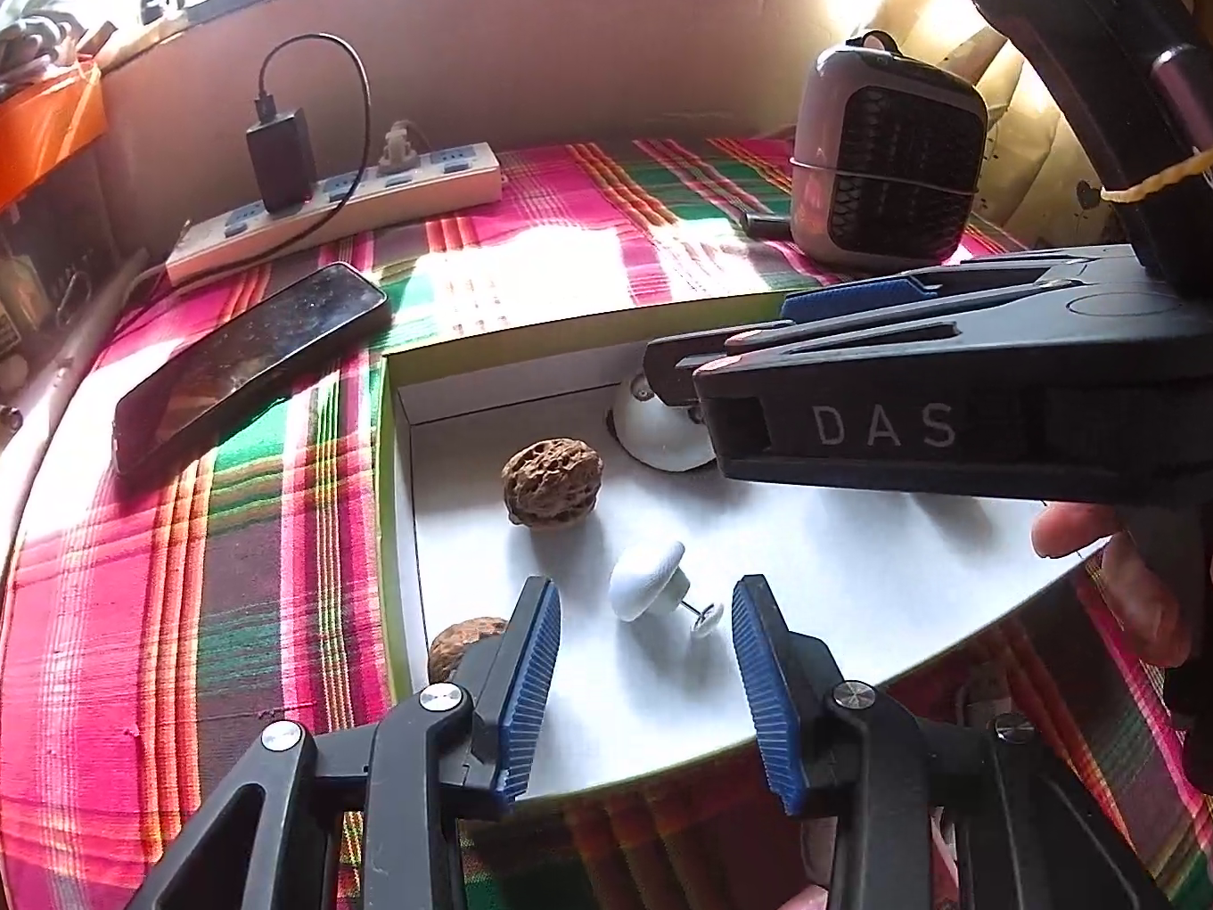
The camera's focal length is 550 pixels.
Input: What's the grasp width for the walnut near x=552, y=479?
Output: 2.8 cm
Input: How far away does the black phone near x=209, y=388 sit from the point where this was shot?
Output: 19.3 cm
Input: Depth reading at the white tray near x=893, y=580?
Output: 16.3 cm
